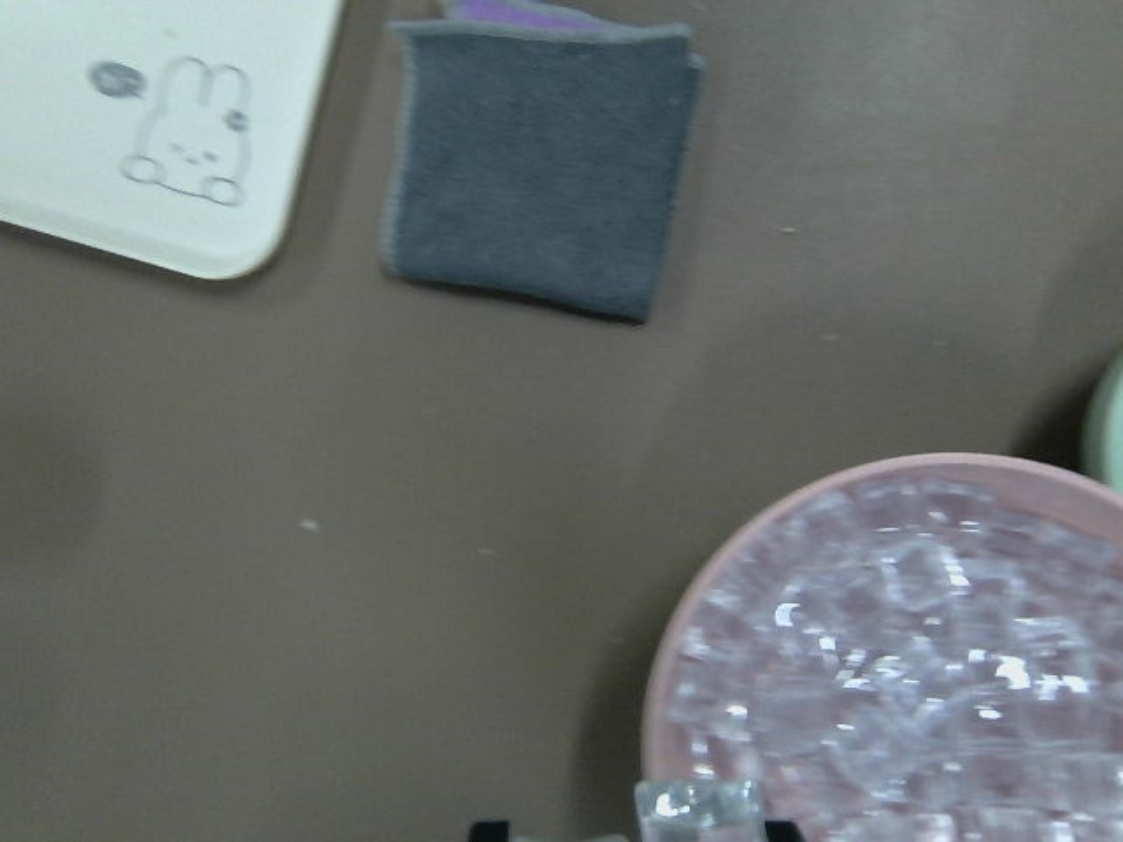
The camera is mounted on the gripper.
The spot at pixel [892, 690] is 52 mm above the table.
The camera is 363 mm above the table.
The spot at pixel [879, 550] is 62 mm above the table.
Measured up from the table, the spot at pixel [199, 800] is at 0 mm.
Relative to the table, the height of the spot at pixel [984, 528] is 59 mm.
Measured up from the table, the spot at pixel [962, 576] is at 57 mm.
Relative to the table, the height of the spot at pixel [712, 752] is 55 mm.
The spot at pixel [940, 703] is 51 mm above the table.
